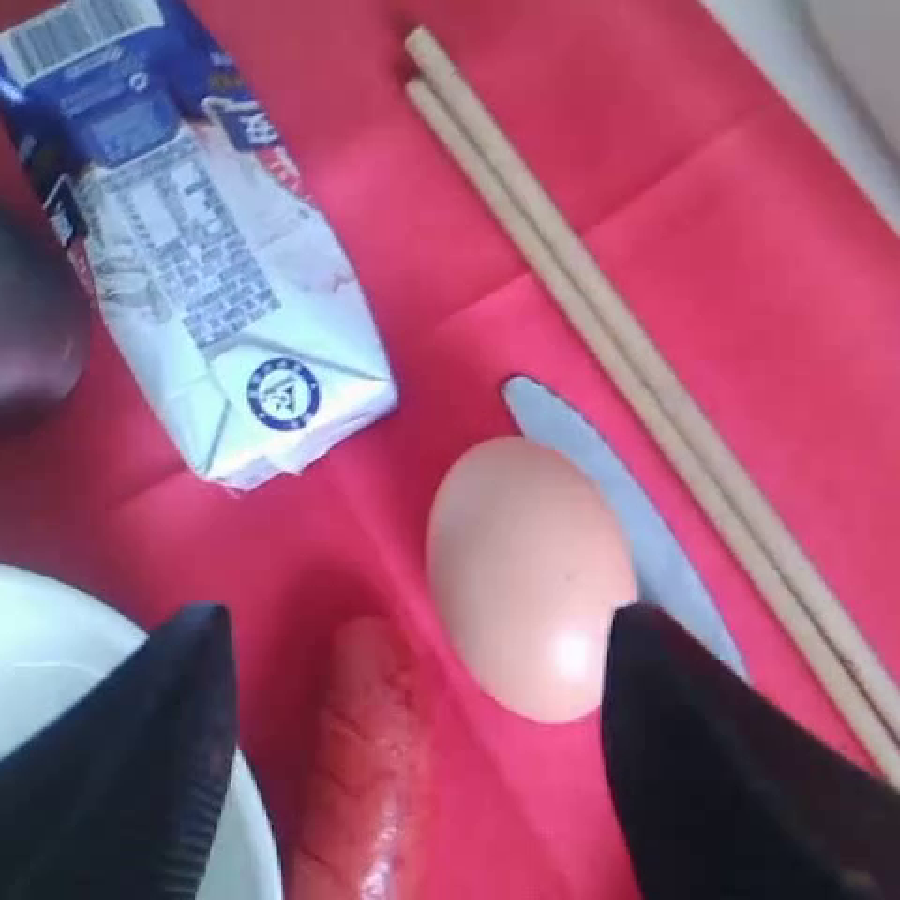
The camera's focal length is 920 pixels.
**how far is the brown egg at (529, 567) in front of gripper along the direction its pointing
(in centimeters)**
The approach depth from the fingertips to the brown egg at (529, 567) is about 5.7 cm.

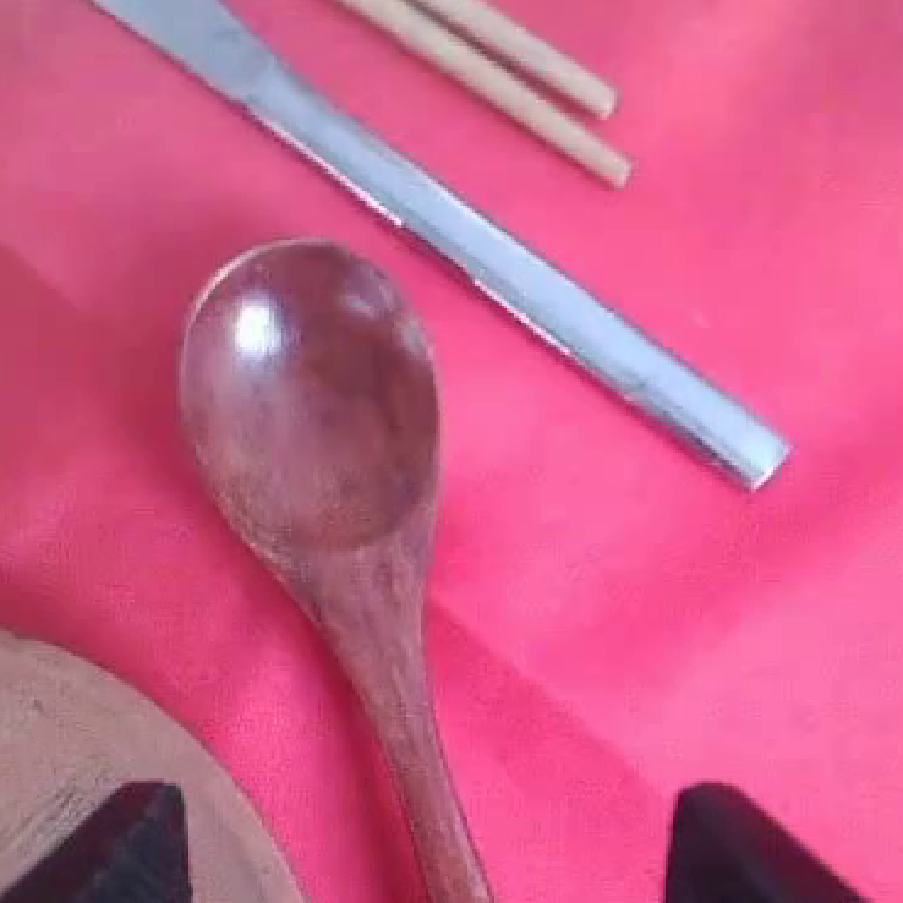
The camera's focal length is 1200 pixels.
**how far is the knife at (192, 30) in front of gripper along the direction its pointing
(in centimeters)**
The approach depth from the fingertips to the knife at (192, 30) is about 13.1 cm.

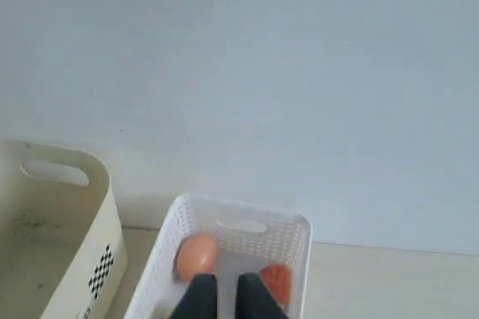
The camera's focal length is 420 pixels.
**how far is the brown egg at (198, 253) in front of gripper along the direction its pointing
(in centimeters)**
The approach depth from the fingertips to the brown egg at (198, 253) is about 30.2 cm.

